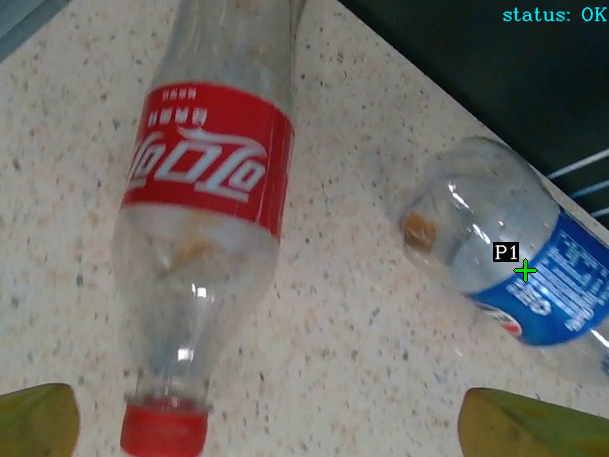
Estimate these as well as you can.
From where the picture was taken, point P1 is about 17 centimetres away.
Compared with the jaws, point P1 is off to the right.
